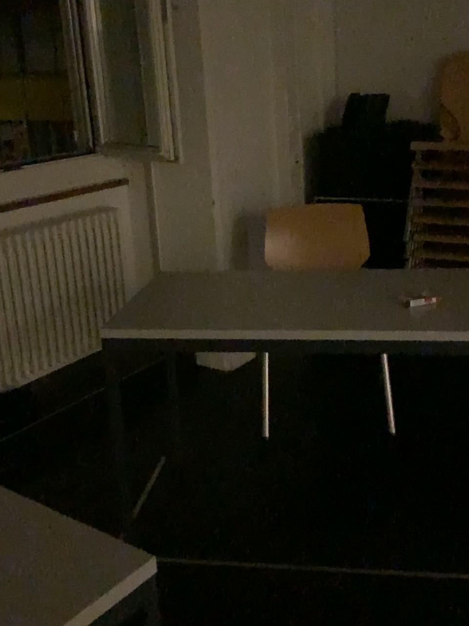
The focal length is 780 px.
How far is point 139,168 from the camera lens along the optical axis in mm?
3630

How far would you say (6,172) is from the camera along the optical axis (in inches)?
127

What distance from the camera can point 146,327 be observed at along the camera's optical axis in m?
2.13

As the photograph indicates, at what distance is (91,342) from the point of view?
3563 millimetres

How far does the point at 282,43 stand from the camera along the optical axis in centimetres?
383

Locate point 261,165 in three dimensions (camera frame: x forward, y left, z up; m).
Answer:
(3.76, -0.13, 0.72)

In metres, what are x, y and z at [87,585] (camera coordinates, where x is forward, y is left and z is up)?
(1.11, 0.20, -0.38)

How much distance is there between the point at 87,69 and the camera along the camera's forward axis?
11.4ft

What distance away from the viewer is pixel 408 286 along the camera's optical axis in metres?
2.32

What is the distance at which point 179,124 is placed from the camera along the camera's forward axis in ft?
10.8

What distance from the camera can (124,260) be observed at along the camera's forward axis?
3.68 meters

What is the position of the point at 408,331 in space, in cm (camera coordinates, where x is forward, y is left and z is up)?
(199, -44, -5)
